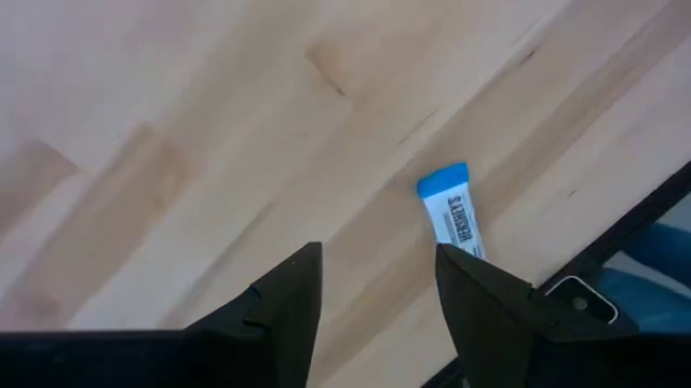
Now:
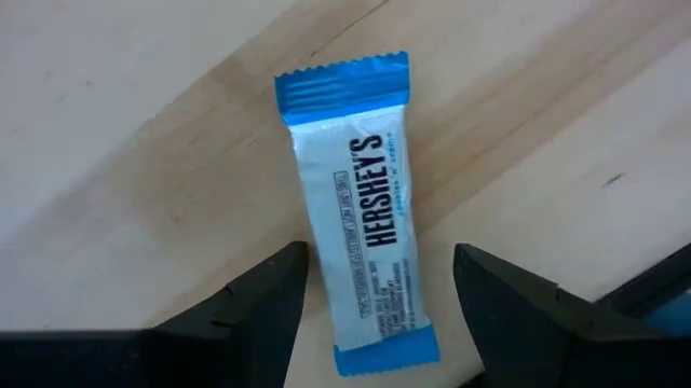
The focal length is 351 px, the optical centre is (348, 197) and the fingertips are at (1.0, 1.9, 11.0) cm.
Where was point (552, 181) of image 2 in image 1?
[540, 199]
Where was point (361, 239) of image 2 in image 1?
[457, 239]
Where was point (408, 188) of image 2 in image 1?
[473, 213]
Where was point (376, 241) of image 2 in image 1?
[463, 239]
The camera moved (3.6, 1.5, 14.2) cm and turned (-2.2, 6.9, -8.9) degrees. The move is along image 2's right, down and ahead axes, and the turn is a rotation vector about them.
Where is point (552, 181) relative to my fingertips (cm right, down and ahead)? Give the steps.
In image 1: (540, 199)
Lens distortion: small
With the camera's turn undone = (540, 199) rotated by (2.2, -6.9, 8.9) degrees = (487, 211)
Disparity in x = 487 - 552 = -65 px
Pixels from centre = 487 - 348 = 139 px
Depth = (focal length * move right - pixels from centre * move ahead) / disparity = (351 * 3.6 - 139 * 14.2) / (-65) = (1263.6 - 1973.8) / (-65) = -710.2 / (-65) = 10.9 cm
Right of the camera = (x - centre x) * depth / focal length = (552 - 348) * 10.9 / 351 = 6.3 cm
Down from the camera = (y - centre y) * depth / focal length = (181 - 197) * 10.9 / 351 = -0.5 cm
Offset = (right, down, depth) - fingertips = (6.3, -0.5, 10.9) - (1.0, 1.9, 11.0) = (5.3, -2.4, -0.1) cm
Between the fingers? no
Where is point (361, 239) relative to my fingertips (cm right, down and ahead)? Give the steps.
In image 1: (457, 239)
Lens distortion: small
With the camera's turn undone = (457, 239) rotated by (2.2, -6.9, 8.9) degrees = (405, 237)
Disparity in x = 405 - 361 = 44 px
Pixels from centre = 405 - 348 = 57 px
Depth = (focal length * move right - pixels from centre * move ahead) / disparity = (351 * 3.6 - 57 * 14.2) / 44 = (1263.6 - 809.4) / 44 = 454.2 / 44 = 10.3 cm
Right of the camera = (x - centre x) * depth / focal length = (361 - 348) * 10.3 / 351 = 0.4 cm
Down from the camera = (y - centre y) * depth / focal length = (239 - 197) * 10.3 / 351 = 1.2 cm
Offset = (right, down, depth) - fingertips = (0.4, 1.2, 10.3) - (1.0, 1.9, 11.0) = (-0.6, -0.7, -0.7) cm
Between the fingers? yes
